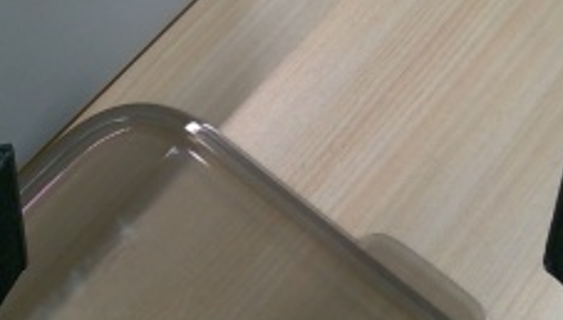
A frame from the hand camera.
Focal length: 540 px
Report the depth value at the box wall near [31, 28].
Measured from the camera, the box wall near [31, 28] is 13.7cm away.
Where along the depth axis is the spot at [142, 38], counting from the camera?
From where the picture was taken, the spot at [142, 38] is about 18.9cm away.
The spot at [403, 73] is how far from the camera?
The picture puts the spot at [403, 73] at a depth of 19.2cm.
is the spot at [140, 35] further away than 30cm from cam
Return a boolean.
false
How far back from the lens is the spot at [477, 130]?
The camera is separated from the spot at [477, 130] by 18.3cm.
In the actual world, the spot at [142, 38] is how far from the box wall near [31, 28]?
From the spot at [142, 38] to the box wall near [31, 28] it is 5.5cm.
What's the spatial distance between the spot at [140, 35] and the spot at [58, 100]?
The estimated distance from the spot at [58, 100] to the spot at [140, 35] is 3.7cm.
